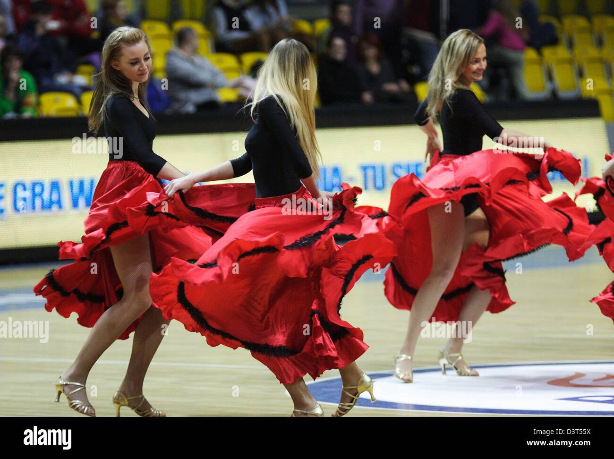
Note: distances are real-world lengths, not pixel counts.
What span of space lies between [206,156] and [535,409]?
678 centimetres

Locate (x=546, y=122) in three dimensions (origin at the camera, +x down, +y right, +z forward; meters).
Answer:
(-1.27, 2.83, 12.04)

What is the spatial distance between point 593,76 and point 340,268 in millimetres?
11389

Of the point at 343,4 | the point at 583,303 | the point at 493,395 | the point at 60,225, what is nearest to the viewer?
the point at 493,395

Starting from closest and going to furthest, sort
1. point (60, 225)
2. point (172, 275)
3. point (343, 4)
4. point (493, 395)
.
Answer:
point (172, 275)
point (493, 395)
point (60, 225)
point (343, 4)

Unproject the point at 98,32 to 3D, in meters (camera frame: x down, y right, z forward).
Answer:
(-2.28, -2.41, 11.77)

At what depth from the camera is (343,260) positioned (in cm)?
434

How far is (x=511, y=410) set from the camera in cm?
456

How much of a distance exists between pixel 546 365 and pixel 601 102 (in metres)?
9.36

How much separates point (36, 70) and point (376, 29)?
426 centimetres

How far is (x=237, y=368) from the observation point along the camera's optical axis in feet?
19.8

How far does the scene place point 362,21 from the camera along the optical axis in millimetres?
12977

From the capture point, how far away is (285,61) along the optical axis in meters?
4.41

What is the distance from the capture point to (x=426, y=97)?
593 cm

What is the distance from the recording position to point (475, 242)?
569 cm

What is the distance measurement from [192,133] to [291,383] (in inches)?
270

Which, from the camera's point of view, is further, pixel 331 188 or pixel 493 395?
pixel 331 188

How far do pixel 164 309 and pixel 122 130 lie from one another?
930mm

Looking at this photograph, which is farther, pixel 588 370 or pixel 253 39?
pixel 253 39

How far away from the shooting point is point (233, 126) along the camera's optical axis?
35.6 feet

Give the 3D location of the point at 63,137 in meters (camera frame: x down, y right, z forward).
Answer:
(-0.93, -2.46, 10.28)

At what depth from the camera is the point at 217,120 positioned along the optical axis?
10.9 meters

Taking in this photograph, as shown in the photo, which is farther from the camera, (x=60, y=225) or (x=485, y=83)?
(x=485, y=83)
